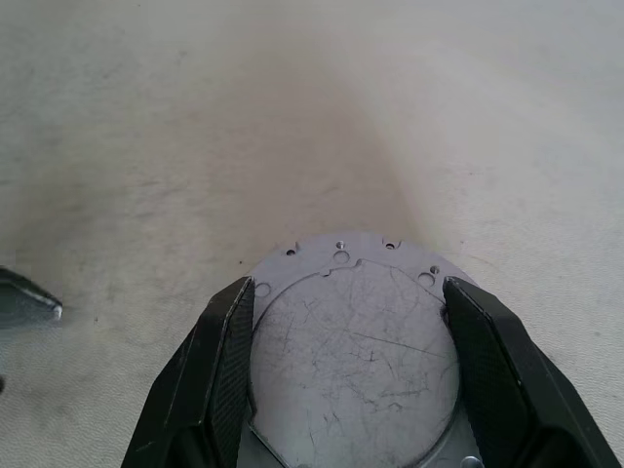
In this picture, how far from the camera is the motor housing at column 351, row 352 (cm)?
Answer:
About 9.2 cm
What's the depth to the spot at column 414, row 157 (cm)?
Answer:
About 16.2 cm
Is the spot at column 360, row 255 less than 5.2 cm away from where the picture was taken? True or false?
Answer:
False
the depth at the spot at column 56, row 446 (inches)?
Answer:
About 3.9 in
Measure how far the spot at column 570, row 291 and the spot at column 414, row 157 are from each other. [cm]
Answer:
About 7.5 cm
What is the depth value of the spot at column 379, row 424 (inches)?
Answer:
About 3.2 in
